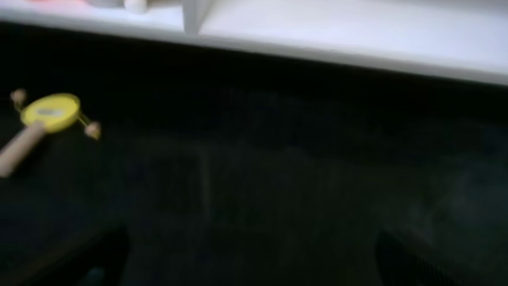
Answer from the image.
Operator: Side of the yellow ball-headed rattle at (51, 114) with respect to the end effector: left or right?
Robot: left
Operator: How far must I push the gripper forward so the fingertips line up with the yellow ball-headed rattle at (51, 114)?
Robot: about 0.176m
